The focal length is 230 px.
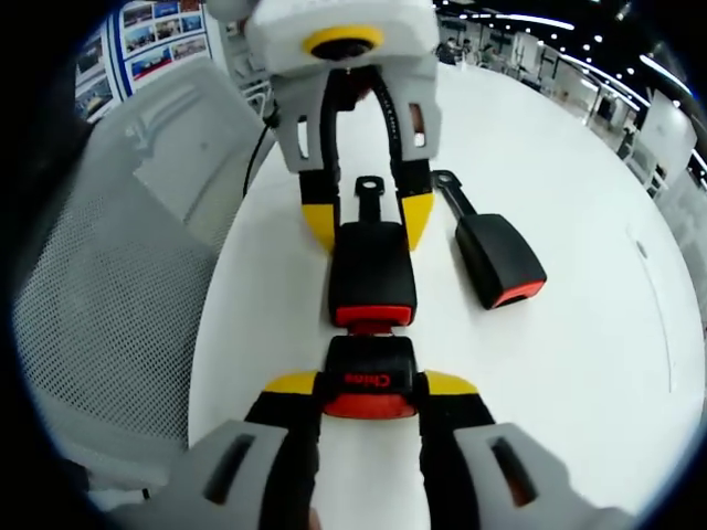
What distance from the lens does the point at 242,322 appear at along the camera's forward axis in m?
0.152

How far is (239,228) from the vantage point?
7.91 inches

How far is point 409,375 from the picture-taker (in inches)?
4.25

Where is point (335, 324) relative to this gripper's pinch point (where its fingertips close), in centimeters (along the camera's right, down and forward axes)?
(-2.1, -2.7, 2.4)

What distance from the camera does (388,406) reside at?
0.331 ft

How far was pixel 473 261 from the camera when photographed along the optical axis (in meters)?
0.151

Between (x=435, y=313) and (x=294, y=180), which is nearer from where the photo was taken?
(x=435, y=313)

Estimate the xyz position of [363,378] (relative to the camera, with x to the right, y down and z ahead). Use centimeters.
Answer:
(0.1, 5.2, 10.6)

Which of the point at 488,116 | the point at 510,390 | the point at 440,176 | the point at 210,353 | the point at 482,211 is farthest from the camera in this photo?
the point at 488,116

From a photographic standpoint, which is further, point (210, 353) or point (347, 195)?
point (347, 195)

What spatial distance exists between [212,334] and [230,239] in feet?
0.301

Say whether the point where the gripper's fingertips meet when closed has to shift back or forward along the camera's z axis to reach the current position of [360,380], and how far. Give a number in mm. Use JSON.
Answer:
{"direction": "back", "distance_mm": 20}

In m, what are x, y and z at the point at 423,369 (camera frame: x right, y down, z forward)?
(0.038, 0.060, 0.131)

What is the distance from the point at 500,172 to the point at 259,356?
0.320 metres

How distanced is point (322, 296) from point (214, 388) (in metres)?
0.105

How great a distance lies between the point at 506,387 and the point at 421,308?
0.082 m

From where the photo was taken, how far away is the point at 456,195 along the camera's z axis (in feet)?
0.663

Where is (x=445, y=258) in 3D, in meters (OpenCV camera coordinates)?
(0.066, -0.010, 0.173)

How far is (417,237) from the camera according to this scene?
0.155 m

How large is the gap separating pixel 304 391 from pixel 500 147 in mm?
390

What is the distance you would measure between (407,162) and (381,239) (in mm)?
51

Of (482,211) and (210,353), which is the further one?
(482,211)

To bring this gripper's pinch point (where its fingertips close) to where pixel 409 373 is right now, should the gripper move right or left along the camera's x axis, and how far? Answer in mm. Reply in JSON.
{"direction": "right", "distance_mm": 20}

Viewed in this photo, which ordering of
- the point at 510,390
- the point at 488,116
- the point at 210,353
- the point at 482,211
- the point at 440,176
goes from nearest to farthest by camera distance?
the point at 510,390 < the point at 210,353 < the point at 482,211 < the point at 440,176 < the point at 488,116

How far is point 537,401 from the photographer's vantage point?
108 mm

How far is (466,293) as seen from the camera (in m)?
0.157

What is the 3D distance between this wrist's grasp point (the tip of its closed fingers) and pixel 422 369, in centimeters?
3.4
